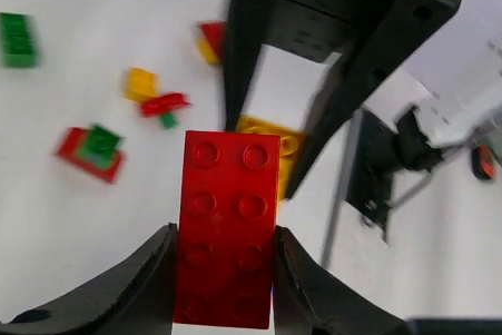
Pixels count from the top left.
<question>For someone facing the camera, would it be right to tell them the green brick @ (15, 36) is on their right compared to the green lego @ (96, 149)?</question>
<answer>Yes.</answer>
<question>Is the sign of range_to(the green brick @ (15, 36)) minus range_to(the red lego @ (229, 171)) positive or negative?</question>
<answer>Positive.</answer>
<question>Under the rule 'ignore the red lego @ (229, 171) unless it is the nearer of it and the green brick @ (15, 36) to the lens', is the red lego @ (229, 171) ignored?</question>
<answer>No.</answer>
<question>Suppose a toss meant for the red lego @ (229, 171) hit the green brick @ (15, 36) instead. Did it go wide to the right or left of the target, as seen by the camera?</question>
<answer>Left.</answer>
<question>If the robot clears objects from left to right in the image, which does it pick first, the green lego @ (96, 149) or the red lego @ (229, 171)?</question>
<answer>The green lego.</answer>
